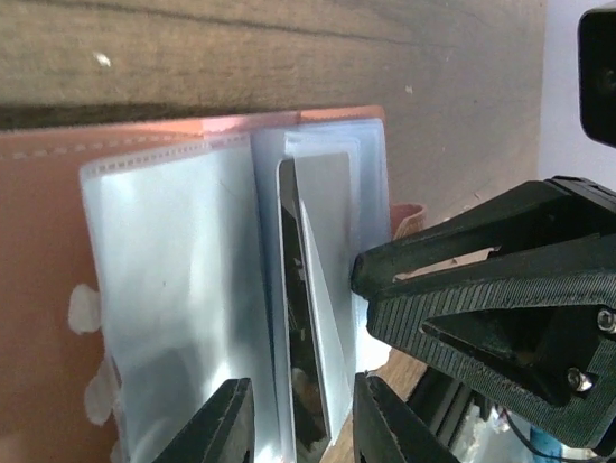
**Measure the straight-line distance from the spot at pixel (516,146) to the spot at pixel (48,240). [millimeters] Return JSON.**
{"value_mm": 469}

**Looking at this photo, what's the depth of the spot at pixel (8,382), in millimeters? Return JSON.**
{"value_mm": 69}

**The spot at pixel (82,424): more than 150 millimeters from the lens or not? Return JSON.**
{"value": false}

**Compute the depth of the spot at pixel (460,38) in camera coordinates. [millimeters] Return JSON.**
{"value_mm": 265}

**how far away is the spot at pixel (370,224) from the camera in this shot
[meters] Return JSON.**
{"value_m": 0.157}

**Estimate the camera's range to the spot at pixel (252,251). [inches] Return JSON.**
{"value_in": 4.4}

